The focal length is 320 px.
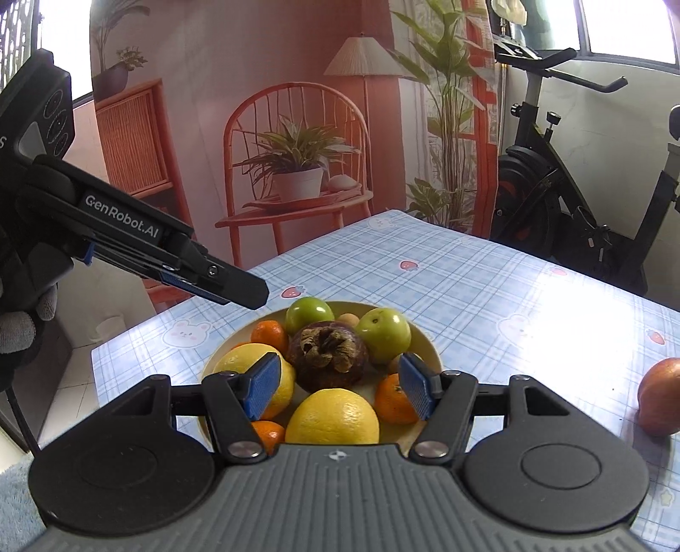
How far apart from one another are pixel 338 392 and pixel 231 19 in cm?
87.2

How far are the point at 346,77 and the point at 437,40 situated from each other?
0.34 metres

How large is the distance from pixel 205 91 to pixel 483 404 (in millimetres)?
850

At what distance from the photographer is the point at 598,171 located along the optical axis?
0.87 meters

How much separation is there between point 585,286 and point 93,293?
1506mm

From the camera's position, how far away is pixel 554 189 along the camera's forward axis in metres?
0.87

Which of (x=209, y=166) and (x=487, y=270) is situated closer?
(x=487, y=270)

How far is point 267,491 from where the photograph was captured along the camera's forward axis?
4.4cm

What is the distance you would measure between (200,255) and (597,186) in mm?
1376

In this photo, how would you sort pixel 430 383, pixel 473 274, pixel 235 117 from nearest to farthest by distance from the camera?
pixel 430 383 < pixel 473 274 < pixel 235 117

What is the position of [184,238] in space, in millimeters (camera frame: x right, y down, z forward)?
(-64, -17, 120)

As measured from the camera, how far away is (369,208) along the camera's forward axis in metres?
0.94

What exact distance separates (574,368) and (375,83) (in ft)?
2.76

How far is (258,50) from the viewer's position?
634 millimetres

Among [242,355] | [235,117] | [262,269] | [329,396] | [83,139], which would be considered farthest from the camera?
[83,139]

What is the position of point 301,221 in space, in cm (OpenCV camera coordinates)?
(-10.4, -16.8, 89.3)

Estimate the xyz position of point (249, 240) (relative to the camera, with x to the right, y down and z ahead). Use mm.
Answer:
(-252, -112, 875)

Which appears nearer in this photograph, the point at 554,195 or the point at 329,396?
the point at 329,396

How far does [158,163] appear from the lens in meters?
0.69

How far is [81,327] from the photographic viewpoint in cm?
104.7

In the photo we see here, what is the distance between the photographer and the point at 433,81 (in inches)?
31.50

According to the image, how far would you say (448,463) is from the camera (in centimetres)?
5.3

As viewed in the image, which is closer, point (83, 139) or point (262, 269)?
point (262, 269)
